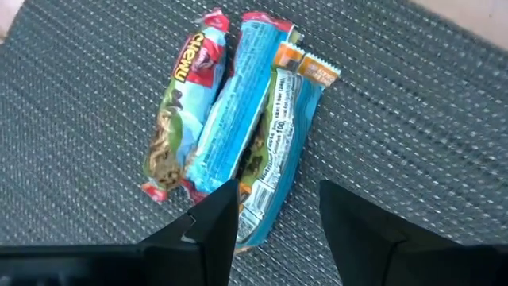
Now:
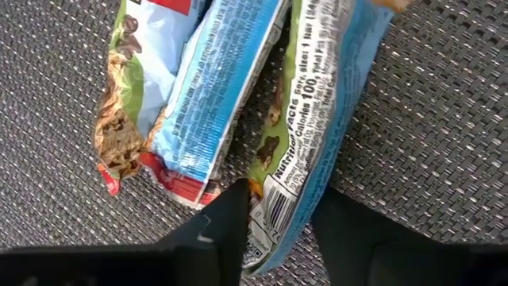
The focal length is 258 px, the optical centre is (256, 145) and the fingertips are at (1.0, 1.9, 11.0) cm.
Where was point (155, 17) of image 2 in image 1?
[193, 90]
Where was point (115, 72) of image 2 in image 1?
[164, 122]
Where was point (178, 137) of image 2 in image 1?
[205, 168]
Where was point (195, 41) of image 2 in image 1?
[218, 106]
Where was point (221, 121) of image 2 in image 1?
[232, 158]
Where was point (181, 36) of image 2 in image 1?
[208, 101]
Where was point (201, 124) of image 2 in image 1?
[220, 160]
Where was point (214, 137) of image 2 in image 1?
[228, 168]
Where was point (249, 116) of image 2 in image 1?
[246, 153]
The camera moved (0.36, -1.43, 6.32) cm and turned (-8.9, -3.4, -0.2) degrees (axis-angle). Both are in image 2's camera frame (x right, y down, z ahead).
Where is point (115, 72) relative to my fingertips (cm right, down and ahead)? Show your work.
Same point in image 1: (164, 122)
Lens distortion: small
Corrected for the turn = (164, 122) rotated by (8.9, 3.4, 0.2) degrees = (179, 81)
Disparity in x = 179 - 115 = 64 px
Pixels from centre = 179 - 256 = -77 px
Depth = (focal length · move right - pixels from centre · move ahead) / disparity = (258 · 0.36 - (-77) · 6.32) / 64 = (92.88 - (-486.64)) / 64 = 579.52 / 64 = 9.1 cm
Right of the camera = (x - centre x) · depth / focal length = (115 - 256) · 9.1 / 258 = -5.0 cm
Down from the camera = (y - centre y) · depth / focal length = (72 - 145) · 9.1 / 258 = -2.6 cm
Offset = (right, down, depth) - fingertips = (-5.0, -2.6, 9.1) - (1.0, 1.9, 11.0) = (-6.0, -4.5, -1.9) cm
Between the fingers? no
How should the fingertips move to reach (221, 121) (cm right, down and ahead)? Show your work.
Same point in image 1: (232, 158)
Lens distortion: too large to triangulate
Depth by eye ≈ 9.3 cm
Right of the camera = (x - centre x) · depth / focal length = (221 - 256) · 9.3 / 258 = -1.3 cm
Down from the camera = (y - centre y) · depth / focal length = (121 - 145) · 9.3 / 258 = -0.9 cm
Offset = (right, down, depth) - fingertips = (-1.3, -0.9, 9.3) - (1.0, 1.9, 11.0) = (-2.3, -2.8, -1.7) cm
Between the fingers? no
